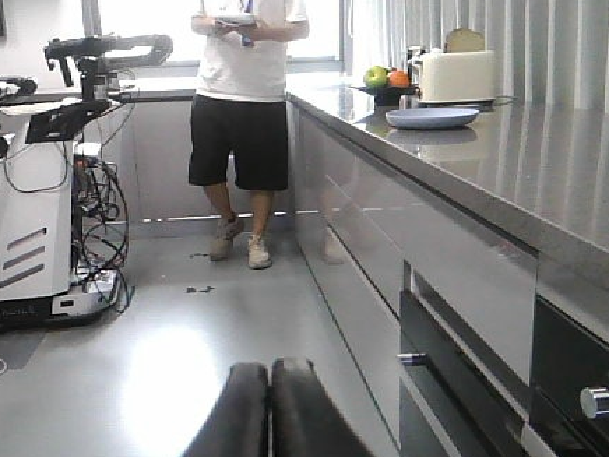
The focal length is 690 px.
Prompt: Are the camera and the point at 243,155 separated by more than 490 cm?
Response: No.

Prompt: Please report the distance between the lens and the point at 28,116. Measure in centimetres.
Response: Its depth is about 246.9 cm.

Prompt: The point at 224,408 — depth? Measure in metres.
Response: Estimated at 0.098 m.

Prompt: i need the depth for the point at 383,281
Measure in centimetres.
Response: Estimated at 163.6 cm.

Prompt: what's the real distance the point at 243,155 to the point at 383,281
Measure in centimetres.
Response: ~168.8 cm

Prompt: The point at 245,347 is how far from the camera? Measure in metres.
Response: 2.329 m from the camera.

